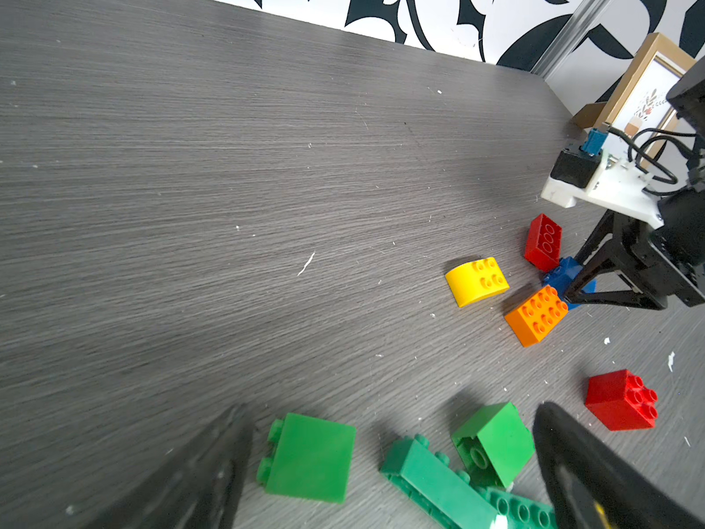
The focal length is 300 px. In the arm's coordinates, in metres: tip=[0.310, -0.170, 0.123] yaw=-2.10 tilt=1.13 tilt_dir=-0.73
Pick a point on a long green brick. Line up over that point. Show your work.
Long green brick: pixel (433, 481)
Going straight down, the gripper lands at: (330, 443)
Offset right in the image ≈ 0.061 m
Offset up in the image ≈ -0.015 m
Image right, in the arm's axes = (cos(yaw), sin(yaw)) = (cos(-2.10), sin(-2.10)) = (-0.505, -0.863)
Image up, in the arm's axes = (-sin(yaw), cos(yaw)) = (0.863, -0.505)
Move = offset right * image right + offset up * image up = 0.061 * (-0.505, -0.863) + (-0.015) * (0.863, -0.505) = (-0.044, -0.045) m
New position = tip + move = (0.310, -0.170) + (-0.044, -0.045) = (0.266, -0.215) m
Distance to move = sqrt((-0.044)^2 + (-0.045)^2) = 0.063 m
Already lined up (within 0.02 m)? 0.063 >= 0.02, so no
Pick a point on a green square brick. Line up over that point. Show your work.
Green square brick: pixel (310, 457)
Going straight down, the gripper lands at: (330, 443)
Offset right in the image ≈ -0.009 m
Offset up in the image ≈ -0.006 m
Image right, in the arm's axes = (cos(yaw), sin(yaw)) = (cos(-2.10), sin(-2.10)) = (-0.505, -0.863)
Image up, in the arm's axes = (-sin(yaw), cos(yaw)) = (0.863, -0.505)
Move = offset right * image right + offset up * image up = -0.009 * (-0.505, -0.863) + (-0.006) * (0.863, -0.505) = (-0.001, 0.011) m
New position = tip + move = (0.310, -0.170) + (-0.001, 0.011) = (0.309, -0.159) m
Distance to move = sqrt((-0.001)^2 + 0.011^2) = 0.011 m
Already lined up (within 0.02 m)? 0.011 < 0.02, so yes
